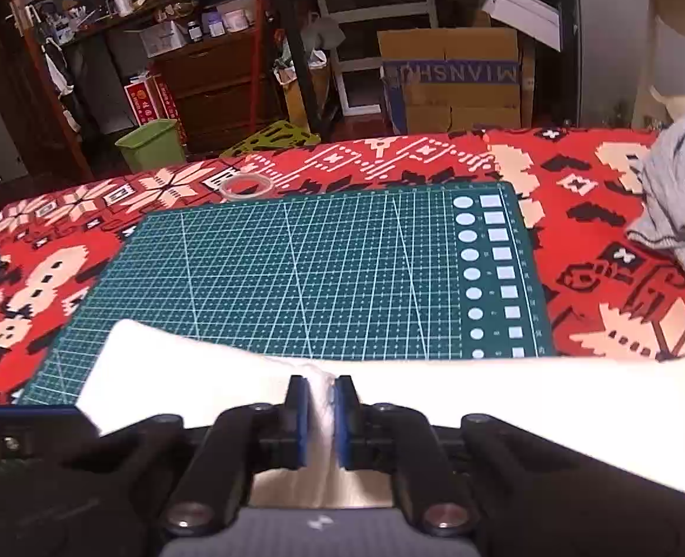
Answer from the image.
**Question:** How far does point (366, 29) sit from the green cutting mat seen at (324, 274)? Round it.
**Answer:** 1.62 metres

**Question:** how much farther is point (366, 29) compared to point (158, 296)
Round it.
**Answer:** 1.27 metres

**Question:** closer one? point (543, 209) / point (186, 47)
**Answer:** point (543, 209)

**Question:** What distance separates point (199, 510) from point (544, 83)? Round it.
**Answer:** 1.68 metres

**Question:** Estimate depth: the green cutting mat seen at (324, 274). Round it.
**Answer:** 0.26 metres

**Question:** What's the distance from my viewpoint to point (544, 83)? Round it.
**Answer:** 1.36 metres

**Question:** Report the depth value at point (278, 419). Round it.
**Answer:** 0.10 metres

